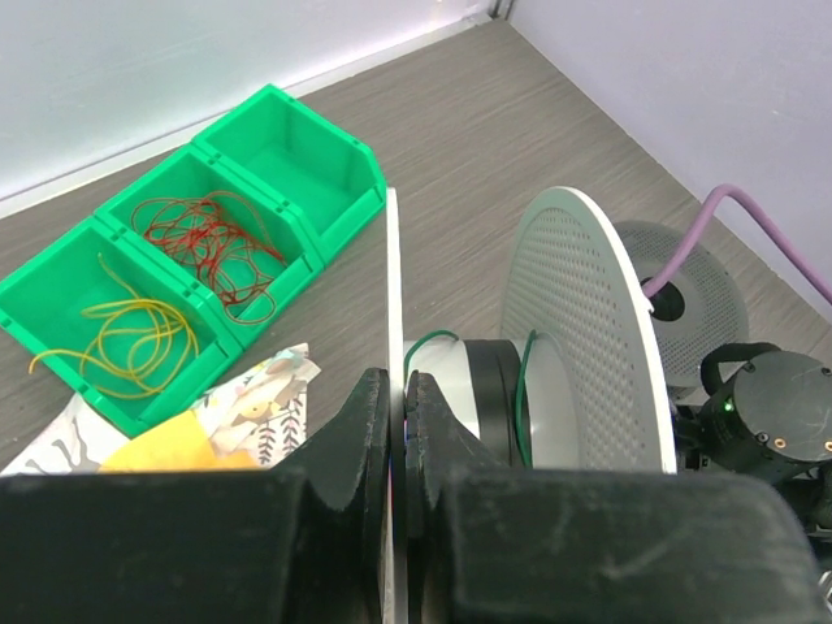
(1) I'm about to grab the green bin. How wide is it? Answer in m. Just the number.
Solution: 0.191
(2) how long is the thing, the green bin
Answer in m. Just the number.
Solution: 0.364
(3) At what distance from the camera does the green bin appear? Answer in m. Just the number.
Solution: 0.664
